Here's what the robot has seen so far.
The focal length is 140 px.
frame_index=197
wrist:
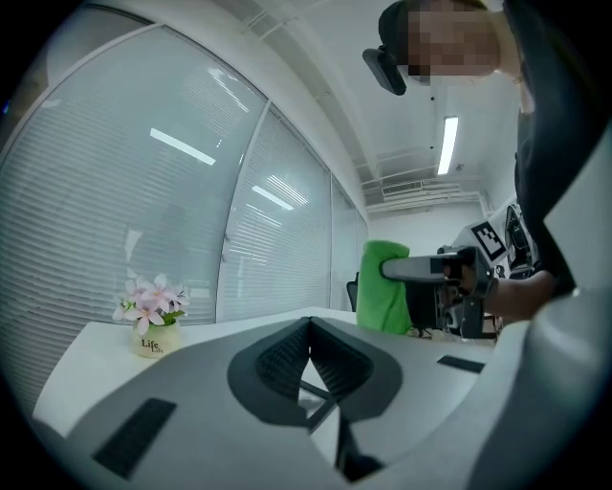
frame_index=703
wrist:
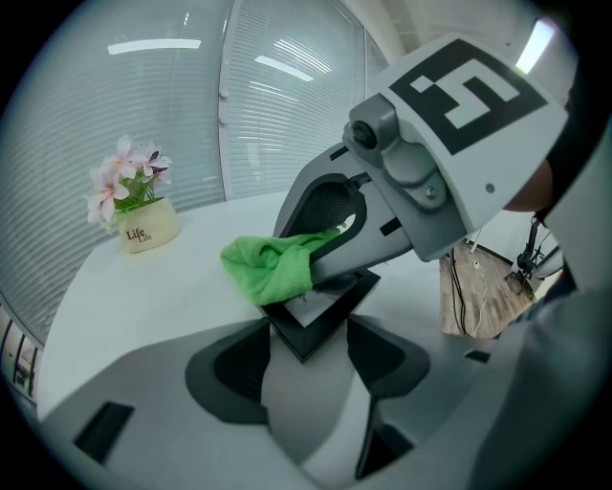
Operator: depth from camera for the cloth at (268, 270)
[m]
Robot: The cloth at (268, 270) sits about 0.12 m away.
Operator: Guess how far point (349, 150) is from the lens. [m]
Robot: I'd estimate 0.11 m.
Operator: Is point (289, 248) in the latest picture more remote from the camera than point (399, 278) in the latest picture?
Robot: no
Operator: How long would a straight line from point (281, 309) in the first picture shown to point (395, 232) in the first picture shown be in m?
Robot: Best guess: 2.94 m.
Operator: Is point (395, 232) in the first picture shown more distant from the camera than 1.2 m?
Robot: yes
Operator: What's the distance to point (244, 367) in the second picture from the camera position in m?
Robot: That's 0.04 m.
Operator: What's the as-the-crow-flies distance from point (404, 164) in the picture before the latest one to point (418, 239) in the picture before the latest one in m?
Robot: approx 1.54 m
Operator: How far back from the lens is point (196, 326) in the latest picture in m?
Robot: The depth is 0.09 m.
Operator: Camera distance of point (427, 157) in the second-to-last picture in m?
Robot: About 1.97 m.
